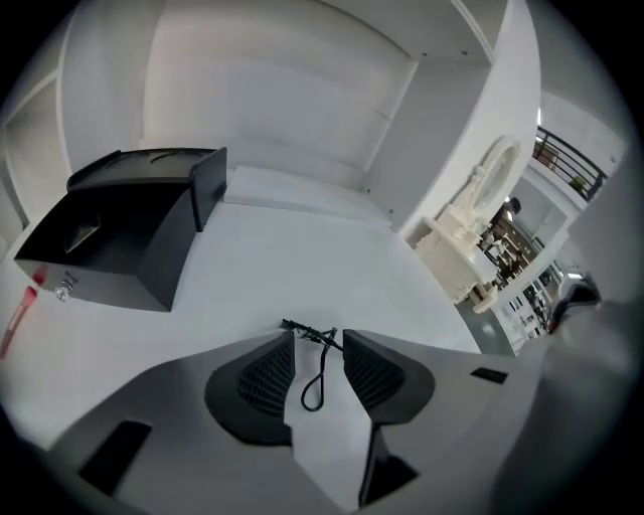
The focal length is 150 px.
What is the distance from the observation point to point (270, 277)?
0.16 meters

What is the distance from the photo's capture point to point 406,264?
284mm

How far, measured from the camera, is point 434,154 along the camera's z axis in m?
0.26

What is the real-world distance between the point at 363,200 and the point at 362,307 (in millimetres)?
355

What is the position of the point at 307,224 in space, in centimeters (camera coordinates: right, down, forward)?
(-2.2, -5.6, 25.4)

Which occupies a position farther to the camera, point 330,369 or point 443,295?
point 443,295

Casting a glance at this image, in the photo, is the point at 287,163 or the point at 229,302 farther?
the point at 287,163

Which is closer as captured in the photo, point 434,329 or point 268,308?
point 268,308

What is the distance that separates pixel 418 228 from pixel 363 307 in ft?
2.76

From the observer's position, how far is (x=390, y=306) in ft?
0.62

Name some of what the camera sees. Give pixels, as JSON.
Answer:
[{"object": "thin pink stick", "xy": [13, 320]}, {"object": "black box", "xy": [121, 236]}, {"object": "ornate white chair", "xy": [473, 236]}]

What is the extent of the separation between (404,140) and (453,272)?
654 mm

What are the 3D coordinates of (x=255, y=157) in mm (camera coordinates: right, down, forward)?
(-173, -264, 339)

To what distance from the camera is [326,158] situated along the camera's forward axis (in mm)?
399

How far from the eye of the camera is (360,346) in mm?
78

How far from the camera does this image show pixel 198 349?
3.40 inches

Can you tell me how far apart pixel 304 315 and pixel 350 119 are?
493mm

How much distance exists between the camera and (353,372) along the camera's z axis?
0.274ft
